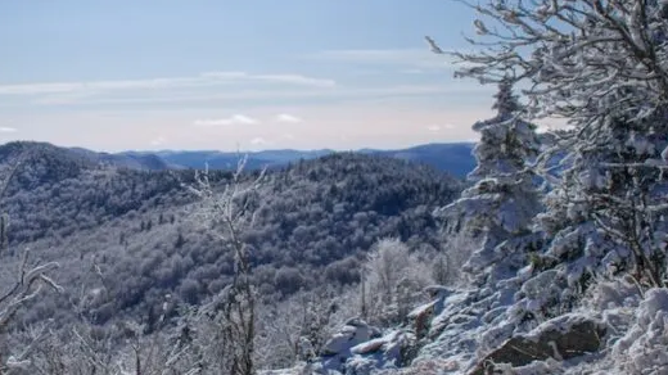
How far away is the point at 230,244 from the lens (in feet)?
50.1

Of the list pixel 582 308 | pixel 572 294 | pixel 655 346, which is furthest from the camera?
pixel 572 294

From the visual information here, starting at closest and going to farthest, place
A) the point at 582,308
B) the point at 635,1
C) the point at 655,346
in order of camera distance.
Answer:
the point at 655,346, the point at 635,1, the point at 582,308

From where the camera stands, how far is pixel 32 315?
235ft

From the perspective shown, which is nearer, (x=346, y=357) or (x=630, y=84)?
(x=630, y=84)

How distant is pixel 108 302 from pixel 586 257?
488 inches

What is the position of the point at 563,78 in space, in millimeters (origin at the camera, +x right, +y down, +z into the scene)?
(1954, -968, 5989)

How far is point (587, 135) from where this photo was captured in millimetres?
6606

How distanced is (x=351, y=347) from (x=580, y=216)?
9417mm

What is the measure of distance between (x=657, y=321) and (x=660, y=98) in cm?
199

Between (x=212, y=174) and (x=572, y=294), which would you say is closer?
(x=572, y=294)

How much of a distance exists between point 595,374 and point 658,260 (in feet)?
15.8

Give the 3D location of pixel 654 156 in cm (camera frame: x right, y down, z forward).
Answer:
(531, -57, 1195)

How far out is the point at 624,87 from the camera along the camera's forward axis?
6.56m

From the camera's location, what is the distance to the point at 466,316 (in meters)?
17.6

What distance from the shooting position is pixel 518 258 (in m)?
18.8

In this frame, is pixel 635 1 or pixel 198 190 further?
pixel 198 190

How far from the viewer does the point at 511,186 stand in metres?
19.2

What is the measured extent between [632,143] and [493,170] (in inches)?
298

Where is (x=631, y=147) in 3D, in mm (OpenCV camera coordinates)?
(5182, -763, 12509)

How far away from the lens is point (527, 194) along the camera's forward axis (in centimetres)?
1933

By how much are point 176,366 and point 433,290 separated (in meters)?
10.3

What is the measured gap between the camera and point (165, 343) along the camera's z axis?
26.7m
